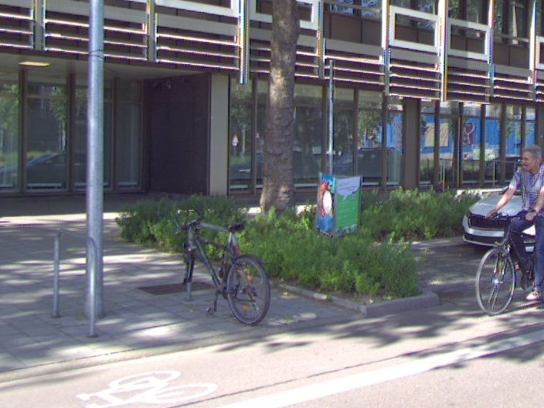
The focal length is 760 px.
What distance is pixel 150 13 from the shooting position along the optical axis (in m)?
16.8

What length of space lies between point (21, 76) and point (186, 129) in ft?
14.1

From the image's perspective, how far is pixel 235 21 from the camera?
19.3 meters

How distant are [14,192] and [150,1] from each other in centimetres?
607

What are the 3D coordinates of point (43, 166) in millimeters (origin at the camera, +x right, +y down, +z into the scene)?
(-7322, -1172, 24985)

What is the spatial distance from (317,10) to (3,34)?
307 inches

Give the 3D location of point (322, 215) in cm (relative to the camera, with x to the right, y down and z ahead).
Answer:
(81, 17, 1185)

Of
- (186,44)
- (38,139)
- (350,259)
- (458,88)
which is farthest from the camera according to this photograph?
(38,139)

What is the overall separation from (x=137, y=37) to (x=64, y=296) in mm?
10492

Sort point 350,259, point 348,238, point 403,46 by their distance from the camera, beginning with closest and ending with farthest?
point 350,259
point 348,238
point 403,46

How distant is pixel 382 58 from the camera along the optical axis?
69.8 feet

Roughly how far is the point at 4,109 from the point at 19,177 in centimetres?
170

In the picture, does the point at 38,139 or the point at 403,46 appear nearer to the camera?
the point at 403,46

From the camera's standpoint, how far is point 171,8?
18194mm

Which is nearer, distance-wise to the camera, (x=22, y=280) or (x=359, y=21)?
(x=22, y=280)

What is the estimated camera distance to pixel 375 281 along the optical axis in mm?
8863

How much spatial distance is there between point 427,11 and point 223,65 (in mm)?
7567

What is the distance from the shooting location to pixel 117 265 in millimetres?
10399

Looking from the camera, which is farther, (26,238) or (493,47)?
(493,47)

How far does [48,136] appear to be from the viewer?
82.1ft

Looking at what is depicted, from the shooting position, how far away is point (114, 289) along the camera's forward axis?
8842mm

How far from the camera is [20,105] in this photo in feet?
63.9

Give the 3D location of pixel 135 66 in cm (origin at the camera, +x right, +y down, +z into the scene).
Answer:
(-332, -325, 1876)
